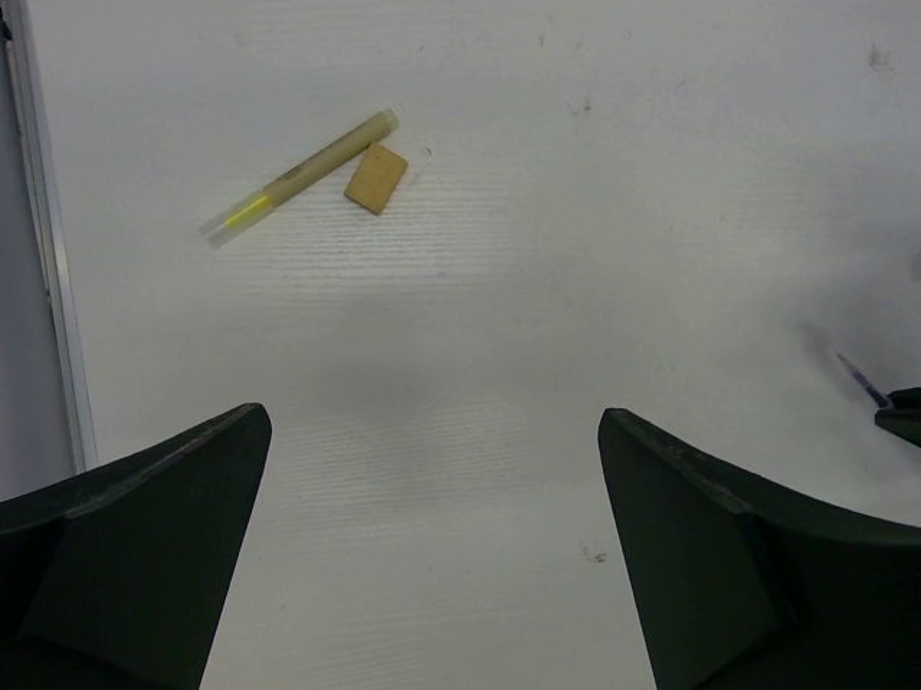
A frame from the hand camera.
**Quick one: fingertip distance to the small tan block at (x=376, y=180) in cm? Just the number.**
19.0

**How far do I need to slide sideways to line up with the yellow bar at (x=300, y=178) in cm? Just the number. Count right as positive.**
-7.7

**Robot self-check: advance 9 cm in gripper direction; still short of the yellow bar at (x=300, y=178)?**
Yes.

